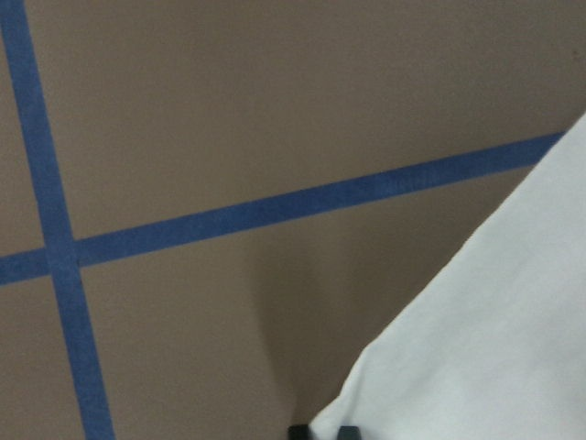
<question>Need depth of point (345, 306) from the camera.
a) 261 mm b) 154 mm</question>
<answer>b)</answer>
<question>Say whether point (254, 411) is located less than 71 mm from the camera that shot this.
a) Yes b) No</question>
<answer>b)</answer>
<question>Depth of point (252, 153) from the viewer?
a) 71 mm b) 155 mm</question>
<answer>b)</answer>
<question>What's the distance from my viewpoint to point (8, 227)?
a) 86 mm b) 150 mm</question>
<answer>b)</answer>
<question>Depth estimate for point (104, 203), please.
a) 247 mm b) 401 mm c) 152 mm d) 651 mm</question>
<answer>c)</answer>
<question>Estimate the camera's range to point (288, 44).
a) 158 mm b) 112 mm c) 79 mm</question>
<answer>a)</answer>
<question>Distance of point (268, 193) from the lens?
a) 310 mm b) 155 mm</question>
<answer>b)</answer>
